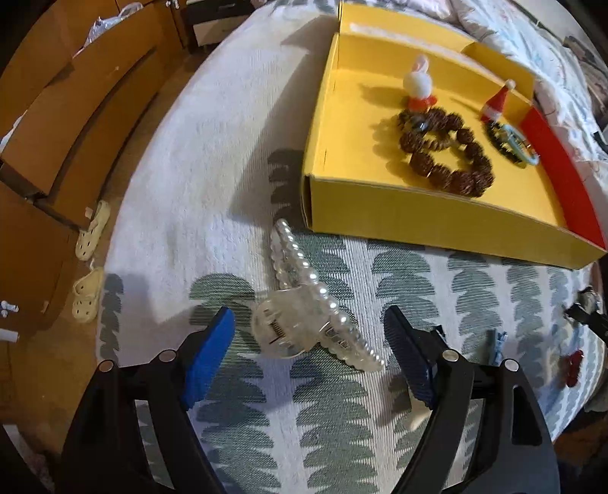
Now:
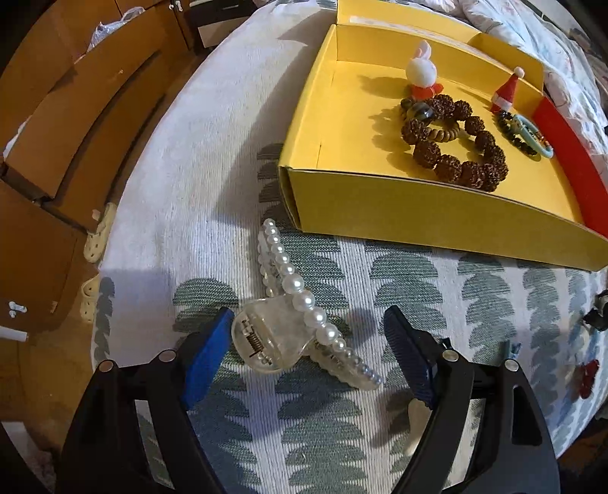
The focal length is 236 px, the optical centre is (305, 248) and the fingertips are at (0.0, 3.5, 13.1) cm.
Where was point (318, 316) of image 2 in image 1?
[331, 304]
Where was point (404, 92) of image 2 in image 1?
[402, 103]
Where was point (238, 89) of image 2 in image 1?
[243, 93]
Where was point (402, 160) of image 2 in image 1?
[399, 168]
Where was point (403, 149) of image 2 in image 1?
[400, 158]
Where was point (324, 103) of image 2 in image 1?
[328, 112]
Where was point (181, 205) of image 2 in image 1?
[194, 204]
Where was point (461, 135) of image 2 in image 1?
[452, 145]
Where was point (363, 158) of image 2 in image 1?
[364, 165]
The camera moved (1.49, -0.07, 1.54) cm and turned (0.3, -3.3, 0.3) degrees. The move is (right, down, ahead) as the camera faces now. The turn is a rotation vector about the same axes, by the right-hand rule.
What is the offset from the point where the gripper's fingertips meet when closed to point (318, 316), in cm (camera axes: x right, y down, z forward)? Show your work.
Same point in image 1: (331, 304)
Lens distortion: small
With the camera's turn undone = (331, 304) rotated by (-0.3, 3.3, -0.3) degrees = (345, 306)
Parallax in x = 345 − 318 = 27 px
Pixels from centre = 345 − 305 = 40 px
Depth = (focal length × move right − pixels from centre × move ahead) ÷ parallax = (236 × 1.49 − 40 × 1.54) ÷ 27 = (351.64 − 61.6) ÷ 27 = 290.04 ÷ 27 = 10.7 cm
Right of the camera = (x − centre x) × depth ÷ focal length = (318 − 305) × 10.7 ÷ 236 = 0.6 cm
Down from the camera = (y − centre y) × depth ÷ focal length = (316 − 248) × 10.7 ÷ 236 = 3.1 cm
From the fingertips = (right, down, depth) − fingertips = (0.6, 3.1, 10.7) − (0.0, 3.5, 13.1) = (0.6, -0.4, -2.4) cm
Between the fingers? yes
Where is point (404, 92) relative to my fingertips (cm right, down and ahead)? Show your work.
Same point in image 1: (402, 103)
Lens distortion: too large to triangulate
Estimated depth ≈ 18.4 cm
Right of the camera ≈ 10.1 cm
Down from the camera ≈ -15.7 cm
From the fingertips = (right, down, depth) − fingertips = (10.1, -15.7, 18.4) − (0.0, 3.5, 13.1) = (10.1, -19.2, 5.3) cm
Between the fingers? no
